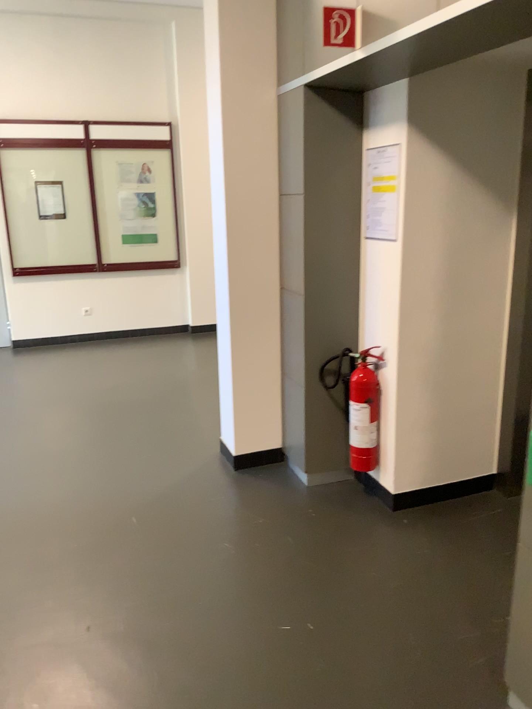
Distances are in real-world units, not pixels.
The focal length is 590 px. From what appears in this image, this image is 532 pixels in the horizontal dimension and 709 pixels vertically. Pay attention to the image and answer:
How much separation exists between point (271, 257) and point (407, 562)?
1704mm

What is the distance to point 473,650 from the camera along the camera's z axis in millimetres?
2090

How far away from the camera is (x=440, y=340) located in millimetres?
2928

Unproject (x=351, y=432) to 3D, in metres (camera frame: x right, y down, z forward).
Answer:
(0.45, 0.44, 3.05)

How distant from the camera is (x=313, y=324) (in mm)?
3102

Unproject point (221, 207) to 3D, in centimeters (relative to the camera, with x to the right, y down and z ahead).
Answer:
(-24, -76, 322)

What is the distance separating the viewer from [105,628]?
2.24 metres

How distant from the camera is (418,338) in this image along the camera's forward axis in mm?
2871

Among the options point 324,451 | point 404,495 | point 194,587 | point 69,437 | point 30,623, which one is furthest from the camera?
point 69,437

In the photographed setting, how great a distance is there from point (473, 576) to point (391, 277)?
1.37 metres

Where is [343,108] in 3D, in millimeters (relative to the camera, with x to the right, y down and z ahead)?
(379, -1148, 2836)

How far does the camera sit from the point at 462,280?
2893 mm

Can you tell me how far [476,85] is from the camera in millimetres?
2662

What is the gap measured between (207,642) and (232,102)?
253 centimetres

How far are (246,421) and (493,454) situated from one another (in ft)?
4.55

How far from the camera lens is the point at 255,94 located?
10.0ft

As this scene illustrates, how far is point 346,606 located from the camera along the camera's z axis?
92.0 inches

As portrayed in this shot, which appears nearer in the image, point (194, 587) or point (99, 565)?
point (194, 587)

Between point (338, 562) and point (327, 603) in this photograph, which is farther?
point (338, 562)

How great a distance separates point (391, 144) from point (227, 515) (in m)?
1.99

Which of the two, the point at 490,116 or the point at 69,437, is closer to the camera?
the point at 490,116

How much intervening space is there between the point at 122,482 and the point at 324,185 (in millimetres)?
1986

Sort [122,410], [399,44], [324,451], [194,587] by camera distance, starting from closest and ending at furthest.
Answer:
[399,44] < [194,587] < [324,451] < [122,410]
